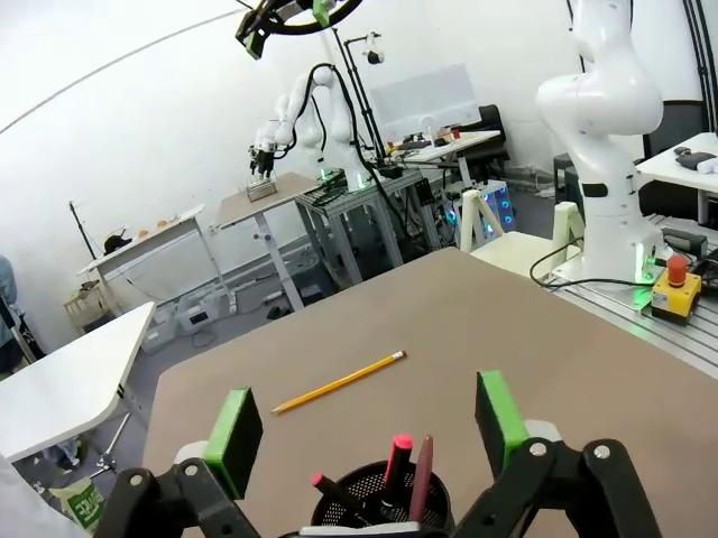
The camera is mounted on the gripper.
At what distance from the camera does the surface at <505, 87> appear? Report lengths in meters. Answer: Roughly 3.279 meters
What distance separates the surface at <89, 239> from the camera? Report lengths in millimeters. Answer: Roughly 3410 millimeters
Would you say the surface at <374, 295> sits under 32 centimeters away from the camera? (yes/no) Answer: No
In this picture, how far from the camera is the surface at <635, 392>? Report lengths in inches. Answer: Roughly 12.6 inches
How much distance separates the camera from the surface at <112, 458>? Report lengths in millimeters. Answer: Roughly 1897 millimeters
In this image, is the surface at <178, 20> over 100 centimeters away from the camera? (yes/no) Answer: Yes
